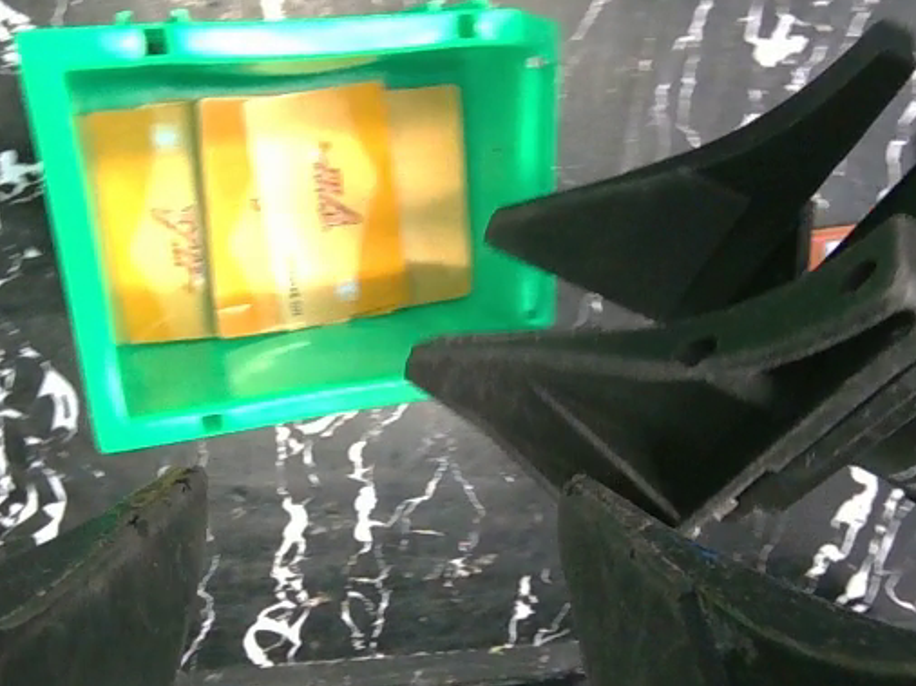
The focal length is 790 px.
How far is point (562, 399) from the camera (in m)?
0.191
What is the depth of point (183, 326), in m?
0.293
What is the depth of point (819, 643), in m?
0.069
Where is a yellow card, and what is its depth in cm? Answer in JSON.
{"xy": [136, 142], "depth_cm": 27.2}
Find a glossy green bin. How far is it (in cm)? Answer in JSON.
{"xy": [172, 391], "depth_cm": 25.6}
